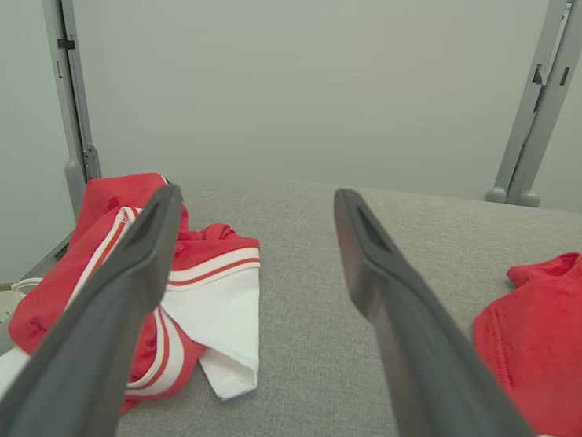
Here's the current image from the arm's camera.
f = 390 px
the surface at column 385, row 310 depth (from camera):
8.2 centimetres
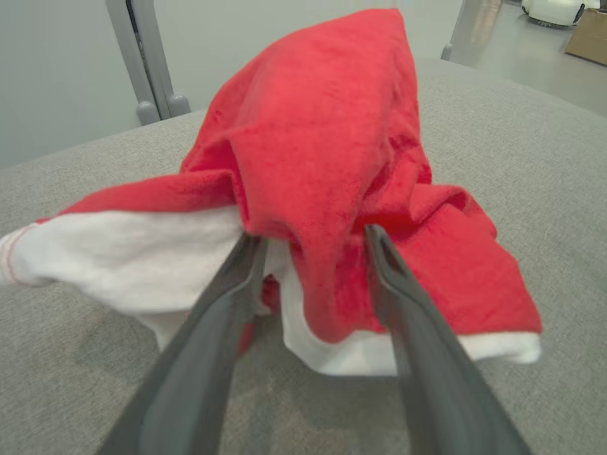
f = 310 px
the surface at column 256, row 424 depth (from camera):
13.7 centimetres
